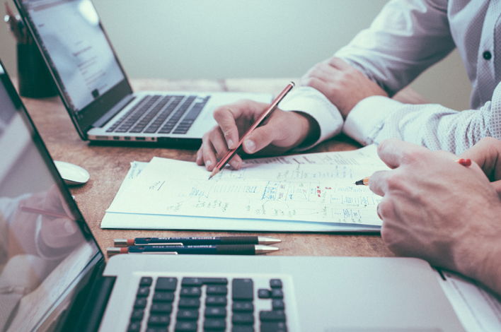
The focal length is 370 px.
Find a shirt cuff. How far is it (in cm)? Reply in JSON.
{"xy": [315, 111], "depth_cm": 46.2}
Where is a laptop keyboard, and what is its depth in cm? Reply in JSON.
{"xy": [160, 114], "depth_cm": 50.1}
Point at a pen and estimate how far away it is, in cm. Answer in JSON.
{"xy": [196, 250], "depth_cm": 27.5}
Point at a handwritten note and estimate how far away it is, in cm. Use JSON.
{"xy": [260, 189], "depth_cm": 35.0}
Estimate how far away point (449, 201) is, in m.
0.266
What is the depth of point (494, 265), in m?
0.246
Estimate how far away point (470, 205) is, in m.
0.262
